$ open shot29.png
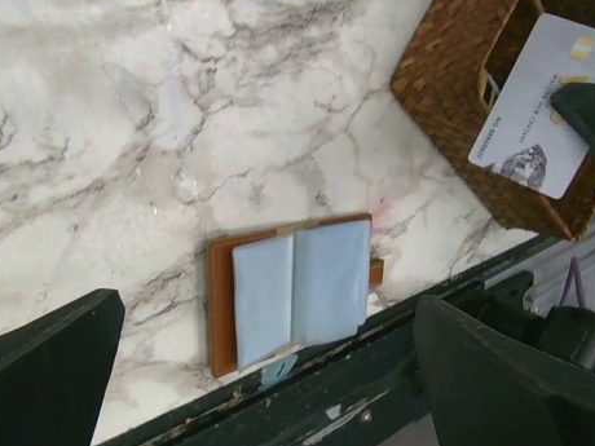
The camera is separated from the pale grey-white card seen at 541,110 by 27.4 cm.
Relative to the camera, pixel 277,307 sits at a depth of 38.0 cm.
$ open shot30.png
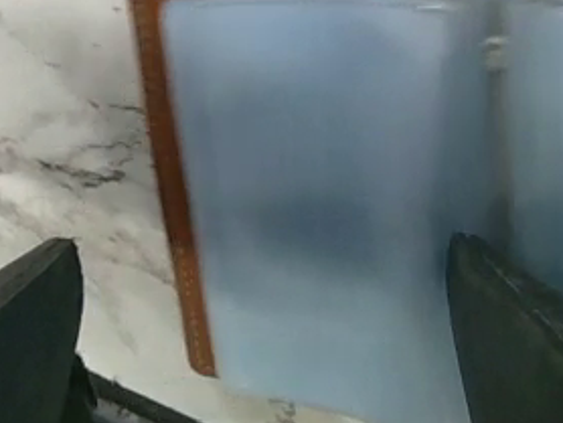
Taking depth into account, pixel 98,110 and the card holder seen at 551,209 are 11.2 cm apart.
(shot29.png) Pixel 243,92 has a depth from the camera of 34.1 cm.
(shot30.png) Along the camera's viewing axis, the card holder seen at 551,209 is 14.0 cm out.
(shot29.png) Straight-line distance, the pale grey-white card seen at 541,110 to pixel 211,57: 19.5 cm.
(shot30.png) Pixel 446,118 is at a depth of 14.3 cm.
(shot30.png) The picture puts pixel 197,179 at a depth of 18.1 cm.
